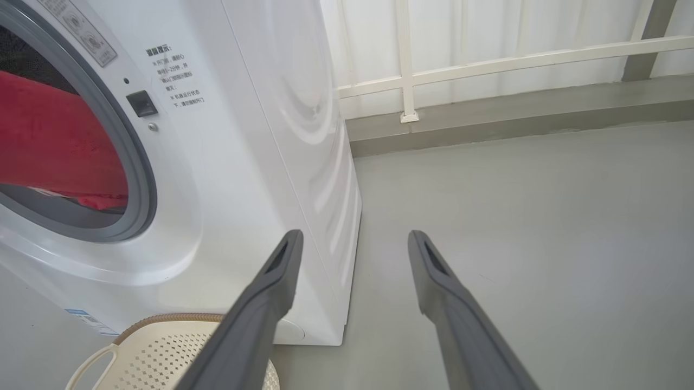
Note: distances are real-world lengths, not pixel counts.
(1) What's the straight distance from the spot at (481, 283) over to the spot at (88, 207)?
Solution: approximately 68.6 centimeters
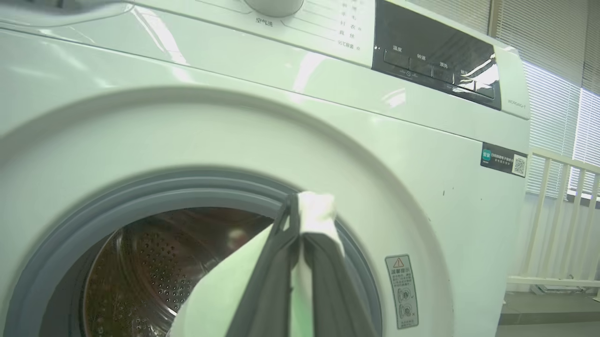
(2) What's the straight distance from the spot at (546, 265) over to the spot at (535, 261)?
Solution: approximately 8.7 centimeters
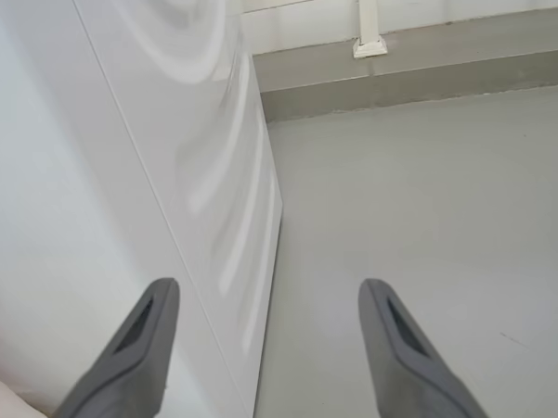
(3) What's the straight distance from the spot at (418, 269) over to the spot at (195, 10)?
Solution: approximately 39.9 centimeters
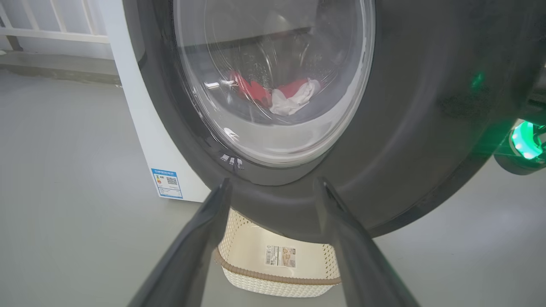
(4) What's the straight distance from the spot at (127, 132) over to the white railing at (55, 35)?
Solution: approximately 72.0 centimeters
